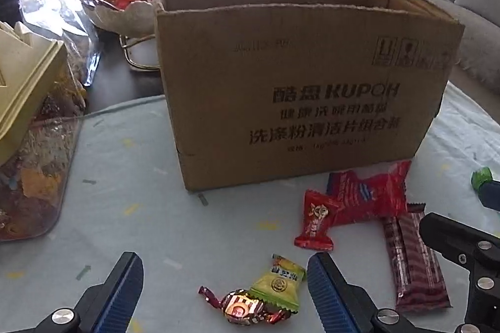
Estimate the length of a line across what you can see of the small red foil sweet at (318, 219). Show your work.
Actual size ≈ 4.2 cm
Endpoints: (312, 249), (325, 194)
Size in the image = √((325 − 312)² + (249 − 194)²) = 57 px
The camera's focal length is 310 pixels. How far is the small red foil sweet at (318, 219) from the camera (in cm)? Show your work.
Depth = focal length × actual size ÷ size in the image = 310 × 4.2 ÷ 57 = 22.8 cm
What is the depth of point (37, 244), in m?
0.220
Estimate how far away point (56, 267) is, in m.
0.206
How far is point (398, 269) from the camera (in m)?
0.185
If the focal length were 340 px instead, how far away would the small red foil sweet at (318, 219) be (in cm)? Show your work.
Depth = focal length × actual size ÷ size in the image = 340 × 4.2 ÷ 57 = 25.1 cm
